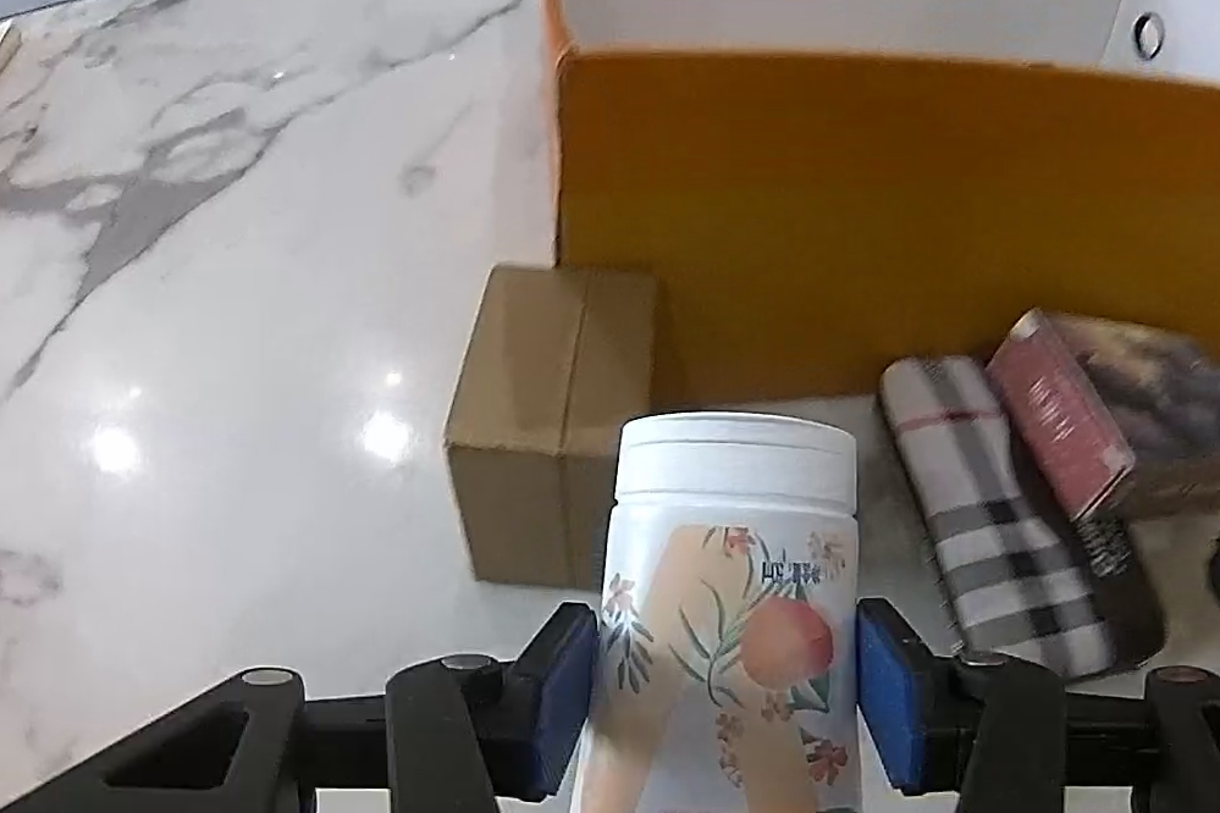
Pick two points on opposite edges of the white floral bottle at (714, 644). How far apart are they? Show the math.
Real span ≈ 3.8 cm
Edges: (602, 644), (853, 644)
Apparent span = 853 - 602 = 251 px
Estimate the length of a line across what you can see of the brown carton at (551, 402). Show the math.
Real span ≈ 8.1 cm
Edges: (500, 584), (590, 269)
Apparent span = sqrt((590 - 500)^2 + (584 - 269)^2) = 328 px
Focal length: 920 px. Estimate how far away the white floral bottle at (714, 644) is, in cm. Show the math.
Depth = focal length * real span / apparent span = 920 * 3.8 / 251 = 13.9 cm
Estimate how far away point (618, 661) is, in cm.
13.5
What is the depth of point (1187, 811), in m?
0.070
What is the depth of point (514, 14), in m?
0.440
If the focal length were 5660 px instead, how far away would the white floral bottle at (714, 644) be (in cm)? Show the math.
Depth = focal length * real span / apparent span = 5660 * 3.8 / 251 = 85.7 cm
